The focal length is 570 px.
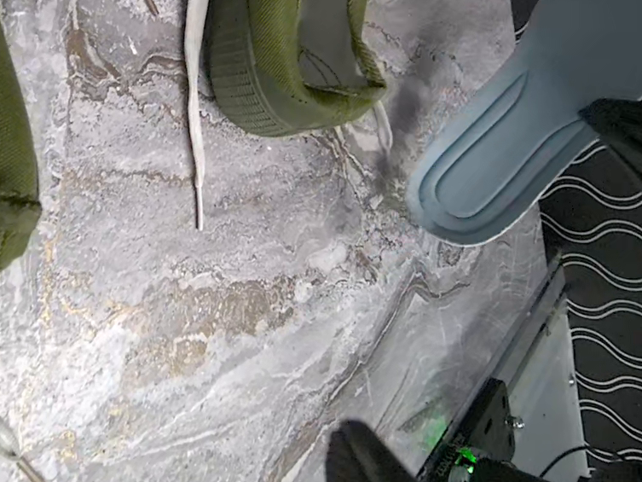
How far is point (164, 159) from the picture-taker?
0.824 feet

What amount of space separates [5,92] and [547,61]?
1.044 ft

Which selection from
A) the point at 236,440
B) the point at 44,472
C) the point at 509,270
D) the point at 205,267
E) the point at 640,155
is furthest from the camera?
the point at 509,270

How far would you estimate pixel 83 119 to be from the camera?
0.699ft

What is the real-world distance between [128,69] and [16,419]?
13.7 centimetres

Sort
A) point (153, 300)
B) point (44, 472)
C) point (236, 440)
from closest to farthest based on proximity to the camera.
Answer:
1. point (44, 472)
2. point (153, 300)
3. point (236, 440)

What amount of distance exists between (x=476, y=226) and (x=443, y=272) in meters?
0.121

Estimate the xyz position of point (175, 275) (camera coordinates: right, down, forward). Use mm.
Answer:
(-68, 15, 264)

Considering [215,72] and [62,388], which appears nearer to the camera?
[62,388]

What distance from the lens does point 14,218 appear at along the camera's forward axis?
0.127 metres

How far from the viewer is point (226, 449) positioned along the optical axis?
304 mm

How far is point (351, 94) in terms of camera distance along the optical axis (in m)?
0.265

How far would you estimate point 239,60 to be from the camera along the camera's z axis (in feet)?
0.807

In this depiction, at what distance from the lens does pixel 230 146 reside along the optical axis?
0.286m

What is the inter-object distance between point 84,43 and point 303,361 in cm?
21.3

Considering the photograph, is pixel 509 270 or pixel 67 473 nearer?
pixel 67 473

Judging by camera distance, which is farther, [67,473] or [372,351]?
[372,351]

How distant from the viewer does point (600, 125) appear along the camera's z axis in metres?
0.357

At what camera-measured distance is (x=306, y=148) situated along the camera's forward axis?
33.7 cm

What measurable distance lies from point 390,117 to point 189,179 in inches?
7.27

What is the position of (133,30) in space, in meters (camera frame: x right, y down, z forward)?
(-0.080, -0.084, 0.228)

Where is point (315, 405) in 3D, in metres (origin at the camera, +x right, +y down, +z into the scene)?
(-0.008, 0.087, 0.365)
